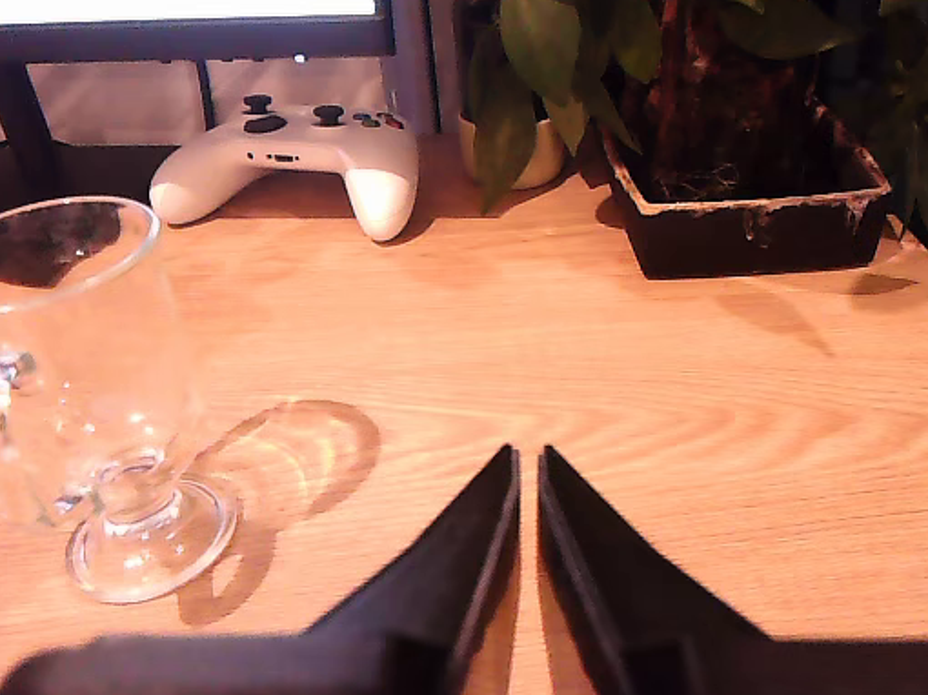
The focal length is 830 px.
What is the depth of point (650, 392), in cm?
34.3
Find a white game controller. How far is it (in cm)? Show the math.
Position in the image: (370, 148)
Endpoints: (171, 155), (417, 176)
Span in the image = sqrt((417 - 171)^2 + (176 - 155)^2) = 247 px
Real span: about 15.2 cm
Distance from the camera = focal length * real span / span in the image = 830 * 15.2 / 247 = 51.1 cm
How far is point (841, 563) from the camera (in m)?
0.268
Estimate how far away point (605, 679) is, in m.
0.079
